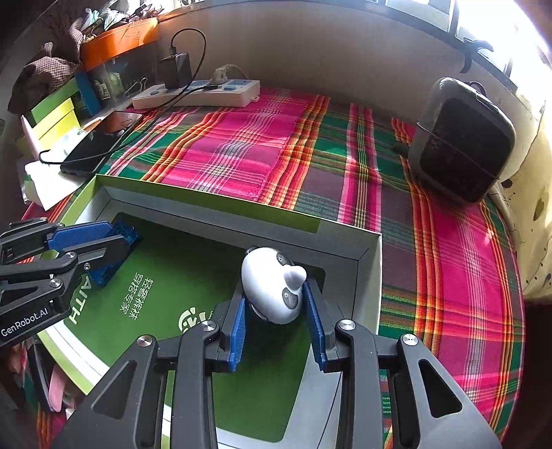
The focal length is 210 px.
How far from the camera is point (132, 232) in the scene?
13.4cm

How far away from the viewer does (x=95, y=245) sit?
0.316 feet

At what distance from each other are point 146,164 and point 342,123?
0.848 ft

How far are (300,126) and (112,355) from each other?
30.2 centimetres

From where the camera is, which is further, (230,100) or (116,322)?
(230,100)

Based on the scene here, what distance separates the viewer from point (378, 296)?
9.3 cm

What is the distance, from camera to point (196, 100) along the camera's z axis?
0.277m

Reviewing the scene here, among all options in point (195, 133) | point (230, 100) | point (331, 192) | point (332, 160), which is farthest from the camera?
point (230, 100)

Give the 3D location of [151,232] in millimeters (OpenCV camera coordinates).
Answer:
(-97, 1, 148)

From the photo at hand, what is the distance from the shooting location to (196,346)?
66 millimetres

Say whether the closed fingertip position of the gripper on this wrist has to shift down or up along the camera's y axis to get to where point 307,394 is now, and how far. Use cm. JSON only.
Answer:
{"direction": "down", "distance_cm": 5.6}

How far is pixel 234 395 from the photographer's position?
0.092 metres

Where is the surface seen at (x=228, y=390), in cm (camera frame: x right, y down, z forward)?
(-2.6, 9.0, 9.4)

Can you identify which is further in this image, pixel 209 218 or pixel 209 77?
pixel 209 77

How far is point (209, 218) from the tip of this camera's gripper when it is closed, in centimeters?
6.6

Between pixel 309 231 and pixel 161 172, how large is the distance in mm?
163

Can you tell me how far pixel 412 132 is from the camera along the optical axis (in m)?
0.273

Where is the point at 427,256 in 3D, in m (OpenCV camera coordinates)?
(0.131, 0.021, 0.147)

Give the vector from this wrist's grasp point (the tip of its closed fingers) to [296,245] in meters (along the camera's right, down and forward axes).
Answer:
(0.014, -0.028, 0.010)

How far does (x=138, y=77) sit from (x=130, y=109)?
15.4 centimetres

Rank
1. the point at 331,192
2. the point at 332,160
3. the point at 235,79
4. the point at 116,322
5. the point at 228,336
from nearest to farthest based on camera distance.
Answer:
the point at 228,336 → the point at 116,322 → the point at 331,192 → the point at 332,160 → the point at 235,79

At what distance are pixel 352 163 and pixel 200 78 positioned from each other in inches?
17.50

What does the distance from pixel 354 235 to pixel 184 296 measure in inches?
4.41

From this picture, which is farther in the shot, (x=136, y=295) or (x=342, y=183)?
(x=342, y=183)

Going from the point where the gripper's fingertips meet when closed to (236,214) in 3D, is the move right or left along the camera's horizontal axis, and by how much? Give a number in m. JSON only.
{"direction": "left", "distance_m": 0.025}

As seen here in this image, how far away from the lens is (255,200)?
0.171 m

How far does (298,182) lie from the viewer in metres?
0.185
